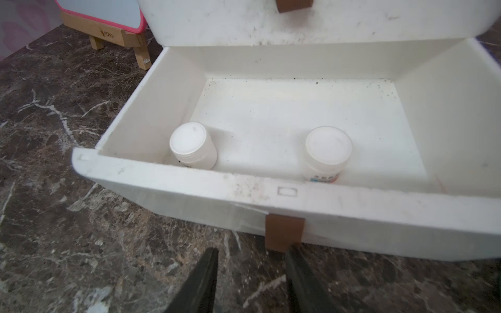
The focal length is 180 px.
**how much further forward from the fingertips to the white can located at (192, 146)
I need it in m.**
About 0.069 m.

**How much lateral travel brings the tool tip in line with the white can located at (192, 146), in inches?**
Left: 1.9 in.

